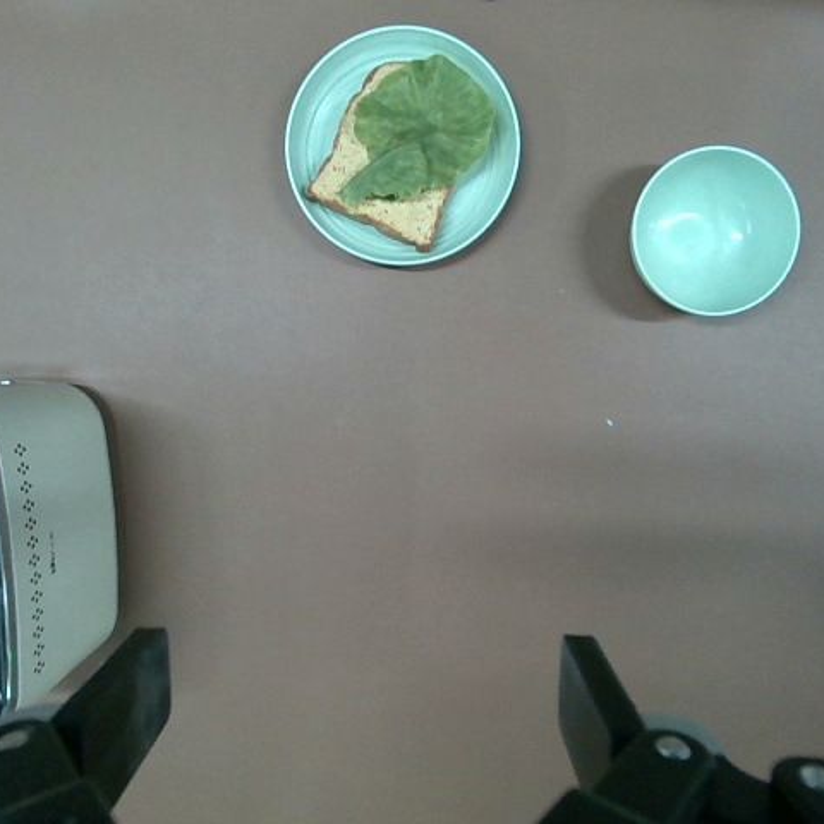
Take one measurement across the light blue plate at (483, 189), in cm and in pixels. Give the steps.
Actual span ≈ 19.9 cm
Edge pixels: (285, 145), (519, 145)
Span in the image = 519 - 285 = 234 px
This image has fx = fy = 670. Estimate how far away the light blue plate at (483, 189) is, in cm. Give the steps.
Depth = focal length × actual span / span in the image = 670 × 19.9 / 234 = 57.0 cm
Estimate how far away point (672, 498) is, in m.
0.601
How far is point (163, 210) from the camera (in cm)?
59.1
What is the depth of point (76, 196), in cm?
59.1
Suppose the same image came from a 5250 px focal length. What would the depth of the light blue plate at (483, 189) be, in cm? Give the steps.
Depth = focal length × actual span / span in the image = 5250 × 19.9 / 234 = 446.5 cm
